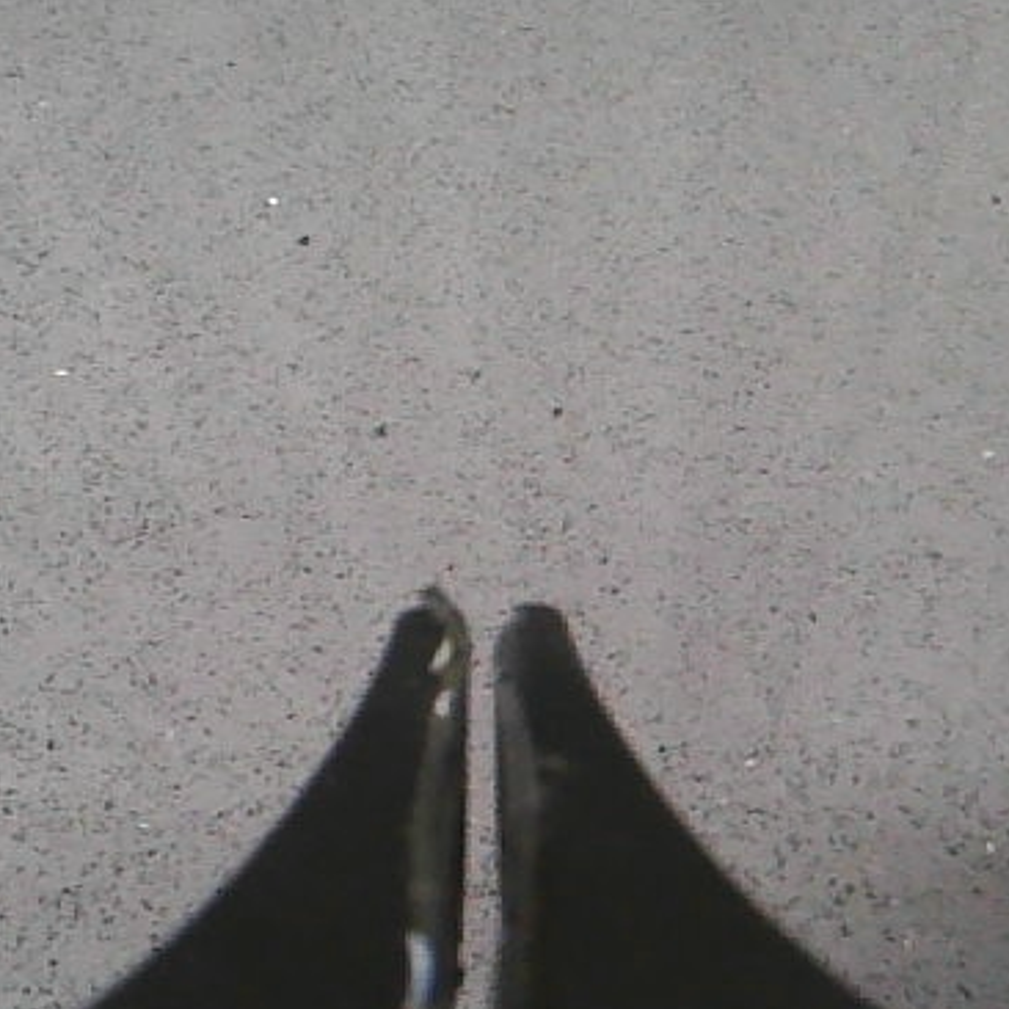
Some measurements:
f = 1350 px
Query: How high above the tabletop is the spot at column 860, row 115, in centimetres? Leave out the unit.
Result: 0.0
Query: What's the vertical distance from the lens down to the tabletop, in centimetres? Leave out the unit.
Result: 38.1
